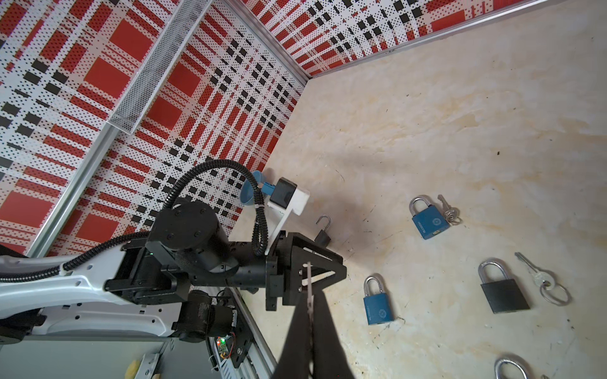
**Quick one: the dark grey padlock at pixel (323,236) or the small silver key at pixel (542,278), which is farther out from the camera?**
The dark grey padlock.

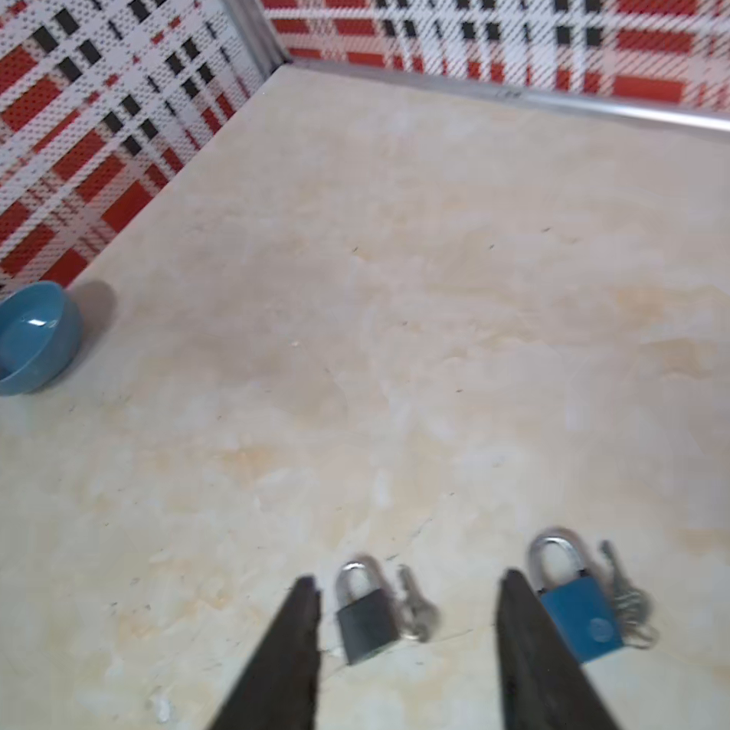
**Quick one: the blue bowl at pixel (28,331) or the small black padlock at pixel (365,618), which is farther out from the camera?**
The blue bowl.

